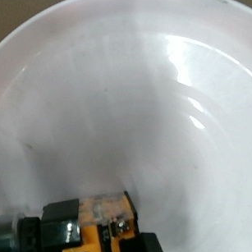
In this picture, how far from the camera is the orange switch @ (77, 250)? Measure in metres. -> Its depth is about 0.128m.
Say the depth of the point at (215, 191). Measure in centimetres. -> Close to 16.0cm.
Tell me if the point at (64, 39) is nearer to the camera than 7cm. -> no
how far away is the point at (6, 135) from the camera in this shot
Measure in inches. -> Maybe 6.0in.
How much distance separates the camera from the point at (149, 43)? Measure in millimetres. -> It's roughly 147mm from the lens.
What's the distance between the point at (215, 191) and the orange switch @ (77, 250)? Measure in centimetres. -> Approximately 7.4cm.
